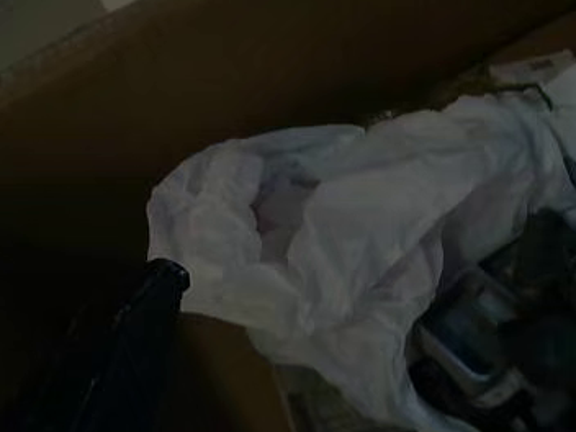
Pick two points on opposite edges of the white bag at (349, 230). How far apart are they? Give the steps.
True size ≈ 15.1 cm
Opposite edges: (263, 355), (433, 111)
Size in the image = sqrt((433 - 263)^2 + (355 - 111)^2) = 297 px
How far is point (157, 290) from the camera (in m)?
0.097
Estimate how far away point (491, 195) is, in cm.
31.5
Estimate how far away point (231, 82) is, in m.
0.375
